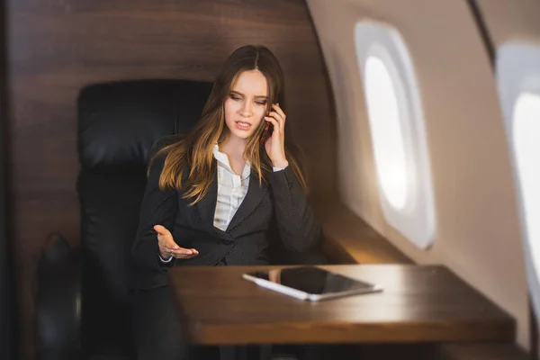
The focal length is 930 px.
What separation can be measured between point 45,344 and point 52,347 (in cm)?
2

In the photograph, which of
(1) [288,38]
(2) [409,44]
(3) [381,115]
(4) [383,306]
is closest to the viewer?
(4) [383,306]

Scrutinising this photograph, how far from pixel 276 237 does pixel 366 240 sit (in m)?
0.33

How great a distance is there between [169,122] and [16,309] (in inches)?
39.0

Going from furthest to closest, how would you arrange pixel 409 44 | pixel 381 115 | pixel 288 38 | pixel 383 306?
1. pixel 288 38
2. pixel 381 115
3. pixel 409 44
4. pixel 383 306

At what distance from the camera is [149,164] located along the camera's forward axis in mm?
2812

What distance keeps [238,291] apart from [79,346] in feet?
2.10

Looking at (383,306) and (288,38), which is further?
(288,38)

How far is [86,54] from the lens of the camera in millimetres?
3285

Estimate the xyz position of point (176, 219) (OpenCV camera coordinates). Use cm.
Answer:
(-28, 12, 281)

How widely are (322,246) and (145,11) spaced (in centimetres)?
107

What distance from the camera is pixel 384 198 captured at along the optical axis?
9.27ft

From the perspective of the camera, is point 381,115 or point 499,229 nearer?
point 499,229

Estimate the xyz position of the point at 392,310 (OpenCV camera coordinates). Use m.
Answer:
(0.26, 0.27, 1.92)

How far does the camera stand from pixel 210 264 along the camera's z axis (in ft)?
9.05

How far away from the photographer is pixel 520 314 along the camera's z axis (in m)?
1.91

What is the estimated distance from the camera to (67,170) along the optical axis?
3.36 meters

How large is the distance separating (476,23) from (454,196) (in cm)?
57

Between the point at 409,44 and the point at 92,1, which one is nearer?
the point at 409,44

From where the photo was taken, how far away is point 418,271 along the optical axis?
2.26 meters

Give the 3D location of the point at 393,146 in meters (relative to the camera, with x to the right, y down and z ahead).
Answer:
(0.36, -0.10, 2.70)

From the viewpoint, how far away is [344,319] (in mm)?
1837

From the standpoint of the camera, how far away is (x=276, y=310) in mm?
1901
